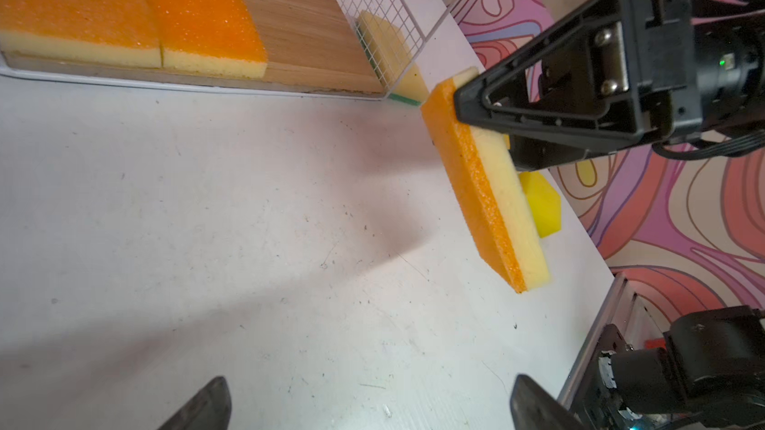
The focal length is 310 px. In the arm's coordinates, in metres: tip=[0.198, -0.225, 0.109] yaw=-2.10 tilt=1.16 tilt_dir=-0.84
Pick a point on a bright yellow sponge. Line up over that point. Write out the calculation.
Bright yellow sponge: pixel (545, 201)
Going straight down, the gripper lands at: (260, 418)
Gap right in the picture ≈ 0.349 m
Gap up in the picture ≈ 0.254 m
Picture right, in the arm's axes = (cos(yaw), sin(yaw)) = (cos(-2.10), sin(-2.10)) = (-0.505, -0.863)
Picture up, in the arm's axes = (-sin(yaw), cos(yaw)) = (0.863, -0.505)
Move = gap right × picture right + gap up × picture up = 0.349 × (-0.505, -0.863) + 0.254 × (0.863, -0.505) = (0.043, -0.429) m
Goal = tip + move = (0.198, -0.225) + (0.043, -0.429) = (0.241, -0.654) m
Distance to move = √(0.043² + (-0.429)²) = 0.431 m
Lined up before moving (within 0.02 m)? 0.431 ≥ 0.02, so no
